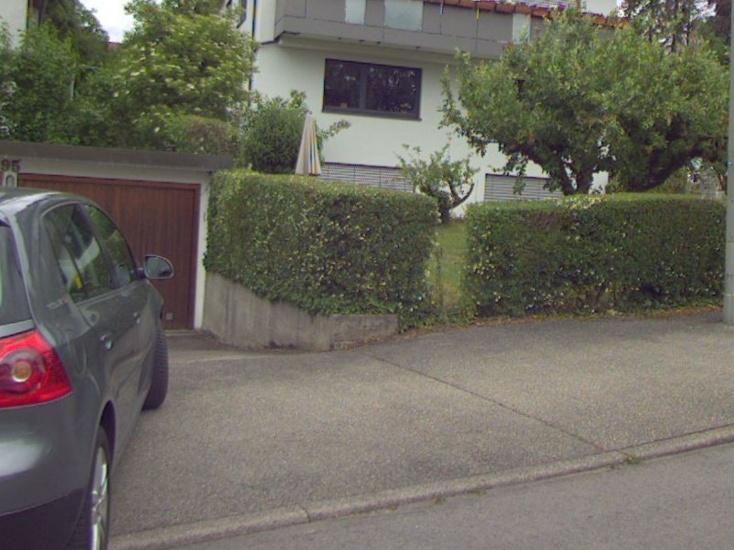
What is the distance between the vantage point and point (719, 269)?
30.2ft

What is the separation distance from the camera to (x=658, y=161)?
13.8 m

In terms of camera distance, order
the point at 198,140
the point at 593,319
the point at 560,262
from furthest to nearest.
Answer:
the point at 198,140, the point at 560,262, the point at 593,319

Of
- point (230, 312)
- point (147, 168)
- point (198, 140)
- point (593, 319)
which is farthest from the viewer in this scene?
point (198, 140)

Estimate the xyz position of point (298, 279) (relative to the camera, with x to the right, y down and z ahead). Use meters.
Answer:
(-0.68, 0.03, 9.11)

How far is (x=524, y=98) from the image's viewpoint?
1440cm

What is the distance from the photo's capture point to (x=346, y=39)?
23.6 m

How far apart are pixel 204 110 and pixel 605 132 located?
6.83m

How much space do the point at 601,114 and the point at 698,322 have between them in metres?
3.83

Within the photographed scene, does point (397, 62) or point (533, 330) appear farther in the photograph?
point (397, 62)

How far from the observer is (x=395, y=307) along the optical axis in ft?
29.0

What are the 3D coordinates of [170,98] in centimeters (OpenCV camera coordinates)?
(-367, -317, 1665)

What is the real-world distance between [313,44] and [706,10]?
46.1 metres

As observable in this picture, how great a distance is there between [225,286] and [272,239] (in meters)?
2.30

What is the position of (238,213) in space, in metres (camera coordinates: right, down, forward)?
(-1.52, -0.70, 10.68)

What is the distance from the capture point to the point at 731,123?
8.97 metres

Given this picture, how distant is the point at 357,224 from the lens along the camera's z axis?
864cm

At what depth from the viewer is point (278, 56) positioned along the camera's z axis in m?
23.6

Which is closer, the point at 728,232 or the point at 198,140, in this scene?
the point at 728,232

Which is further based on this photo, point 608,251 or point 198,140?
point 198,140

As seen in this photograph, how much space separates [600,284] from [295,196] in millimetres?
3480

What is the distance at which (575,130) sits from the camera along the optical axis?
1304cm

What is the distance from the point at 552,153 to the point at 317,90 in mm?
10362
